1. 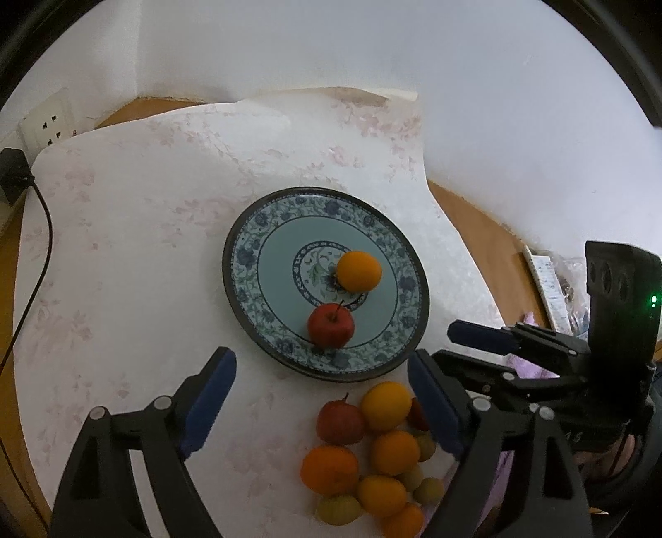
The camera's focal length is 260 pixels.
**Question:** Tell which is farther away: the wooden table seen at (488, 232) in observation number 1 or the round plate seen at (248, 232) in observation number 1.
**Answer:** the wooden table

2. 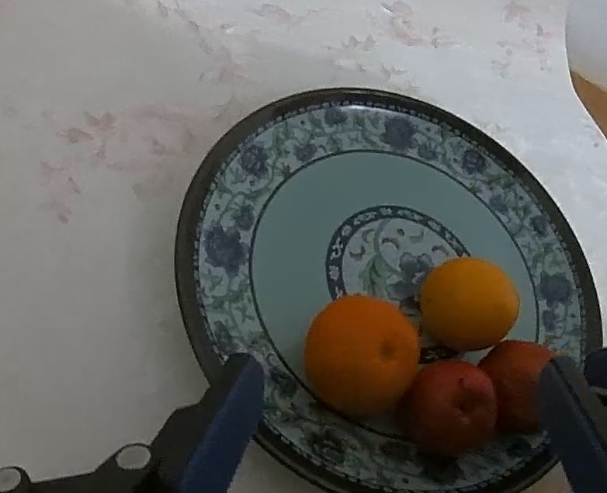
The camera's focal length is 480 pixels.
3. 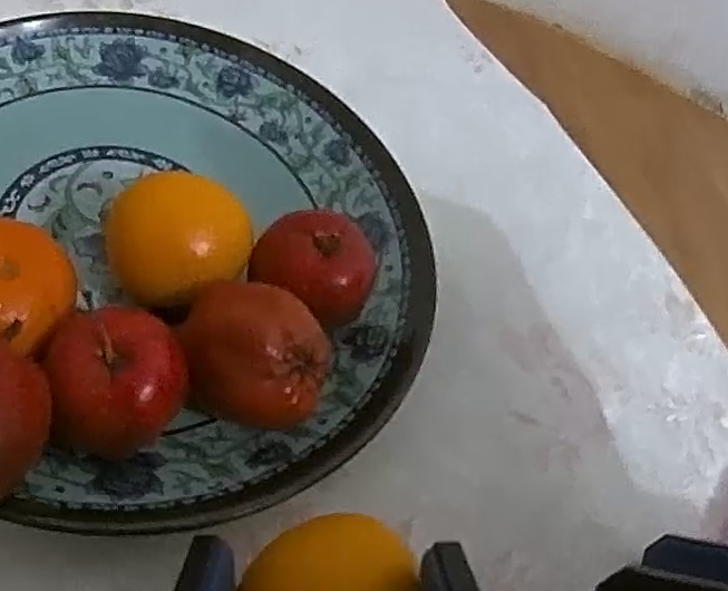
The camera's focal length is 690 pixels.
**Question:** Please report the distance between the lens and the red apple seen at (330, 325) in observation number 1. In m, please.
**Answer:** 0.161 meters

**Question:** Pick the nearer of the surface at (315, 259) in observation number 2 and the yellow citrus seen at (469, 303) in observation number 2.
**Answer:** the yellow citrus seen at (469, 303) in observation number 2

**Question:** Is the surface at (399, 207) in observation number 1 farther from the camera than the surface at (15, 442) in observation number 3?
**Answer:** yes

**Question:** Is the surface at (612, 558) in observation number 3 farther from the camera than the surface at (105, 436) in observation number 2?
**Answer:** yes

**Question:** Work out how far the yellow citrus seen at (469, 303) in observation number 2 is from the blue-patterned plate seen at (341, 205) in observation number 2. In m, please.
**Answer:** 0.067 meters

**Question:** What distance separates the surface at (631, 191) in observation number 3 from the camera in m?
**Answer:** 0.319 meters

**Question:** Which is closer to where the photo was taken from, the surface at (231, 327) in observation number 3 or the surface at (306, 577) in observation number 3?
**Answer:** the surface at (306, 577) in observation number 3

